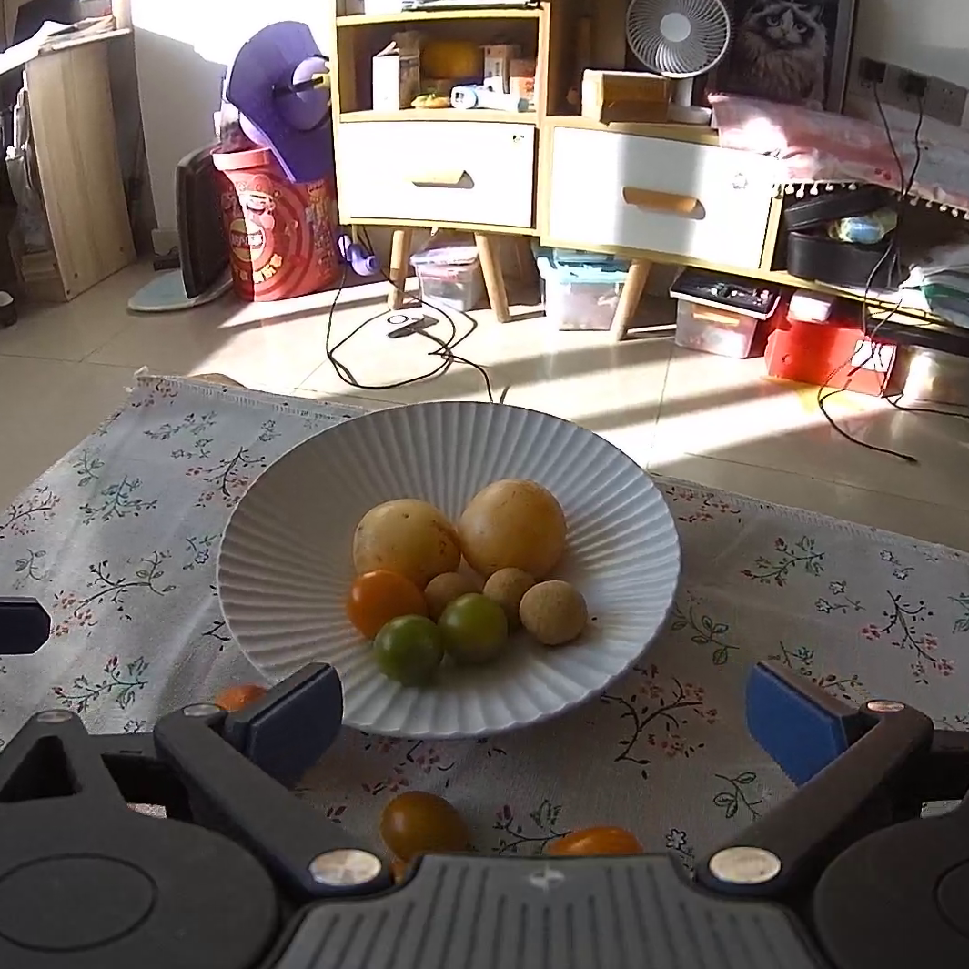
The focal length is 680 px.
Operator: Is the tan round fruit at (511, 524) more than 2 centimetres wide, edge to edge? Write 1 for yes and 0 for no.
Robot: 1
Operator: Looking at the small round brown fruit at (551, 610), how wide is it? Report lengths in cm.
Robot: It measures about 2.7 centimetres.
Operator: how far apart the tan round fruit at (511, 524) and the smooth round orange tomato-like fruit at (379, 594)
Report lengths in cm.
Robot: Around 6.7 centimetres, point to point.
